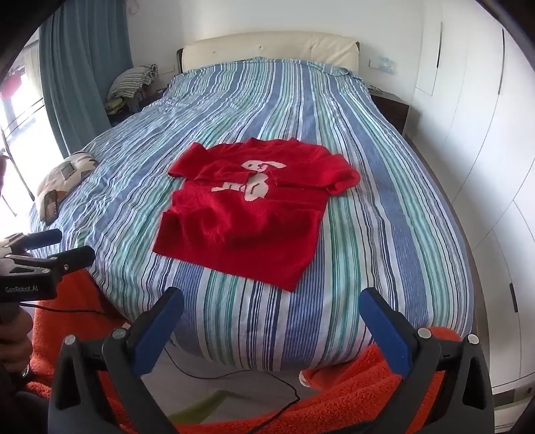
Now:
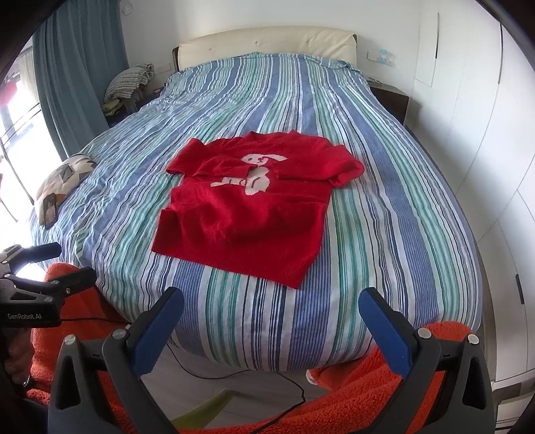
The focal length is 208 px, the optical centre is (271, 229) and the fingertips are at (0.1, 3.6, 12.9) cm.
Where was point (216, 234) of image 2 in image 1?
[216, 238]
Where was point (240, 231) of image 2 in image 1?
[239, 235]
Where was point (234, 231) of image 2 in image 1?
[233, 235]
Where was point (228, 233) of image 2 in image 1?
[227, 237]
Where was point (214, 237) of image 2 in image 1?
[213, 240]
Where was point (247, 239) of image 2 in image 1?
[246, 243]
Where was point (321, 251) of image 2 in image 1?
[316, 256]
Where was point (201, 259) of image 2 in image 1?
[201, 261]
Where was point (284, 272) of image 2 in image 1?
[280, 276]
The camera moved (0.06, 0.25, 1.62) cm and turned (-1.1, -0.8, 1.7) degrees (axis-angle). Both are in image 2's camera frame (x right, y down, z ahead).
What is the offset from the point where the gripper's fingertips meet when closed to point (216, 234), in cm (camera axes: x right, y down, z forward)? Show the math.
Same point in image 1: (216, 238)
Lens distortion: small
Without the rotation = (216, 238) rotated by (1.1, 0.8, -1.7) degrees = (219, 236)
Disparity in x = 219 − 216 = 3 px, too small to triangulate
Depth ≈ 35.0 cm
Right of the camera ≈ -9.4 cm
Down from the camera ≈ 0.9 cm
Offset = (right, down, depth) − fingertips = (-9.4, 0.9, 35.0) − (0.1, 3.6, 12.9) = (-9.5, -2.7, 22.1) cm
Between the fingers? no
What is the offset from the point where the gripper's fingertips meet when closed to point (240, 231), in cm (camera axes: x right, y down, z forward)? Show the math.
Same point in image 1: (239, 235)
Lens distortion: small
Without the rotation = (239, 235) rotated by (1.1, 0.8, -1.7) degrees = (242, 232)
Disparity in x = 242 − 240 = 2 px, too small to triangulate
Depth ≈ 34.9 cm
Right of the camera = (x − centre x) × depth / focal length = (240 − 271) × 34.9 / 208 = -5.2 cm
Down from the camera = (y − centre y) × depth / focal length = (231 − 229) × 34.9 / 208 = 0.3 cm
Offset = (right, down, depth) − fingertips = (-5.2, 0.3, 34.9) − (0.1, 3.6, 12.9) = (-5.3, -3.3, 22.0) cm
Between the fingers? no
